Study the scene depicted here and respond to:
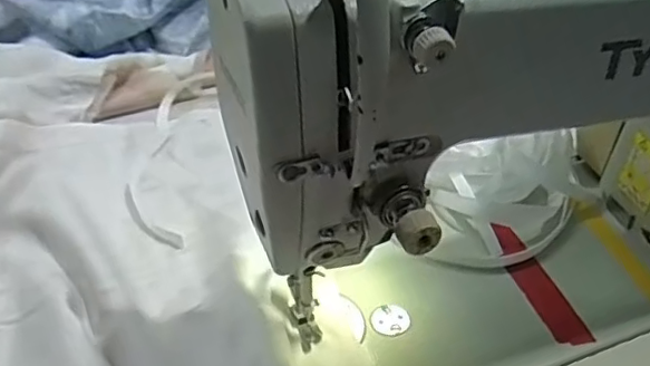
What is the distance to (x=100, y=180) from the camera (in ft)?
1.662

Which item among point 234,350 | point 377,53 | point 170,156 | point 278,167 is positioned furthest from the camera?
point 170,156

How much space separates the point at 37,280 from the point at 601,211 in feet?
1.294

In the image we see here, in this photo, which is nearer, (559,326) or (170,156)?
(559,326)

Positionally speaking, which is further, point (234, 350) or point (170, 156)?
point (170, 156)

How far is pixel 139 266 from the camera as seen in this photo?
0.446 metres

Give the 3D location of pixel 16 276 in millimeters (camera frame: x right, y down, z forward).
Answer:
(-185, 59, 442)

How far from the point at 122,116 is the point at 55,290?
0.200 metres

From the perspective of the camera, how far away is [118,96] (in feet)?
1.915

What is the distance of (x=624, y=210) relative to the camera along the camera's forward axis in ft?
1.530

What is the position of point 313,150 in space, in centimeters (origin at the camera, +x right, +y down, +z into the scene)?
(-0.2, -1.3, 28.0)

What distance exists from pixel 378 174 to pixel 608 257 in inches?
9.28

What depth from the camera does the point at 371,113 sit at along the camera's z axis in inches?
9.77

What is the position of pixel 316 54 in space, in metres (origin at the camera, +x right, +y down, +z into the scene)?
(-0.001, -0.049, 0.257)

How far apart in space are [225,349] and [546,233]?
0.800 ft

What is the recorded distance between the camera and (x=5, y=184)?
499 millimetres

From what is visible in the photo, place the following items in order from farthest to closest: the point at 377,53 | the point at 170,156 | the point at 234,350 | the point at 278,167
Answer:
the point at 170,156 → the point at 234,350 → the point at 278,167 → the point at 377,53

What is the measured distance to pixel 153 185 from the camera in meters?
0.503

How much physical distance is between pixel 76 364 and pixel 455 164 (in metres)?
0.284

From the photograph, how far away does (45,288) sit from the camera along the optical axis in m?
0.418

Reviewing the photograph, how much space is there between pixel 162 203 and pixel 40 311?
117mm

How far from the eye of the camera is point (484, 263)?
44.1 cm
